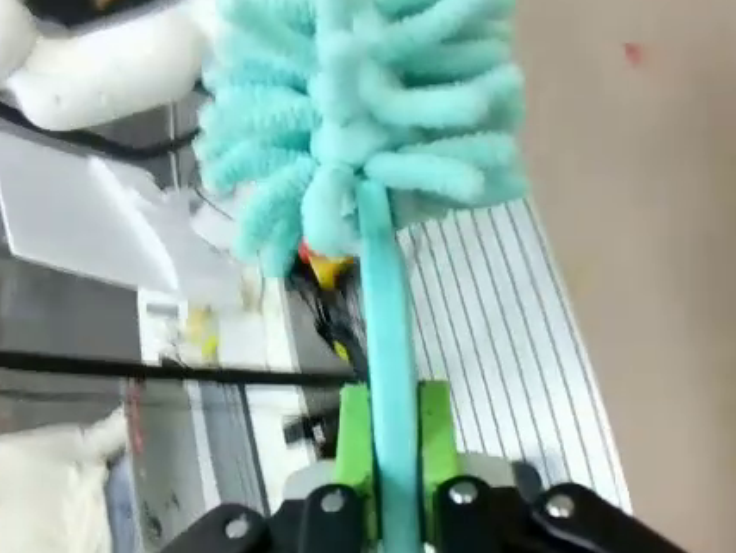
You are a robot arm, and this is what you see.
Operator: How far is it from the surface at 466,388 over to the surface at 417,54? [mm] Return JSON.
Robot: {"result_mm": 743}
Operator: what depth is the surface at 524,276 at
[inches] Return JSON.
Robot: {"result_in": 31.6}
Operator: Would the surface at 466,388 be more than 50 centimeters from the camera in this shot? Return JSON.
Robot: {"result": true}
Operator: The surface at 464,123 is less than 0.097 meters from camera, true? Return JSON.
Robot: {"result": false}
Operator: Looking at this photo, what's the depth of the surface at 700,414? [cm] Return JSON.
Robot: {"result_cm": 48.2}
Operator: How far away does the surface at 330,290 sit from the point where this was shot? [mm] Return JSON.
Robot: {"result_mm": 962}
